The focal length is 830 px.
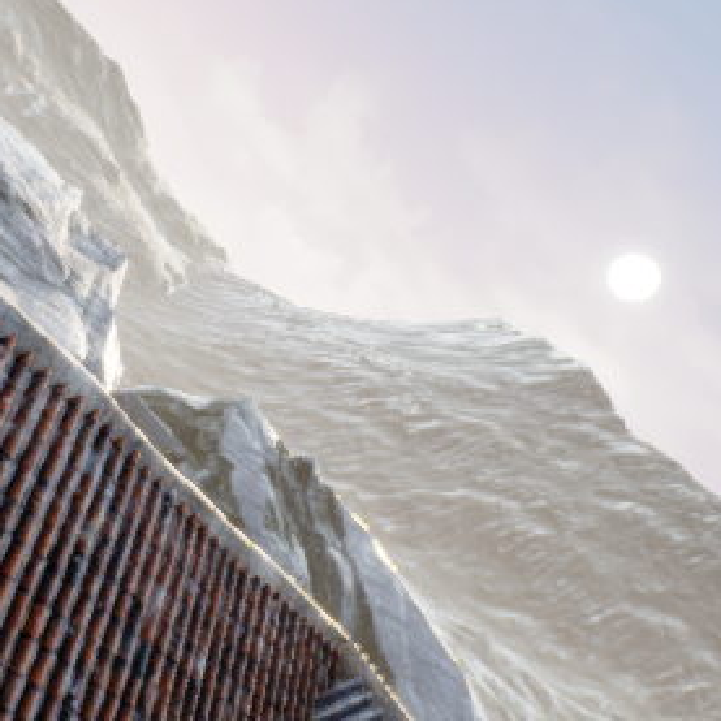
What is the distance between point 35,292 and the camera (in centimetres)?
2000

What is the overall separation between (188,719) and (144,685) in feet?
1.97

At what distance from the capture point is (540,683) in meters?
68.6

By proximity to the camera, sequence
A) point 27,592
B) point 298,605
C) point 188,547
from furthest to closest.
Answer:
1. point 298,605
2. point 188,547
3. point 27,592

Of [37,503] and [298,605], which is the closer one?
[37,503]

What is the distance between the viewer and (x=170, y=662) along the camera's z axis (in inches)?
256

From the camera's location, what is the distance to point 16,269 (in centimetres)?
1998

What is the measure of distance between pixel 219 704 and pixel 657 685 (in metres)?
85.6

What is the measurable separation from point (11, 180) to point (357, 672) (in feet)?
57.4

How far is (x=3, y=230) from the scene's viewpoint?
66.5 feet

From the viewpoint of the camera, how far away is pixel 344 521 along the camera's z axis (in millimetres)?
25709

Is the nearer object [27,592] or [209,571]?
[27,592]

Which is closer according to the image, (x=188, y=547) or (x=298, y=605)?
(x=188, y=547)

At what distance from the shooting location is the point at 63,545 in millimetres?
5549

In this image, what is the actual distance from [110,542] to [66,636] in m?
0.70

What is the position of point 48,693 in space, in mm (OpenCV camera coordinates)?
(-2025, 2101, 5329)

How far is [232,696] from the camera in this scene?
7224 mm

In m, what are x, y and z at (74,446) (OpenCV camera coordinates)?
(-2.07, 0.60, 5.79)

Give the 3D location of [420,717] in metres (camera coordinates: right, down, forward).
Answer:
(1.23, 8.84, 22.82)

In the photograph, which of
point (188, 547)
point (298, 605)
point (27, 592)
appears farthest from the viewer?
point (298, 605)

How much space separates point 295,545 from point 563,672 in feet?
205

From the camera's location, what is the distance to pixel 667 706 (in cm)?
8270

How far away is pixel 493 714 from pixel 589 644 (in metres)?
40.5
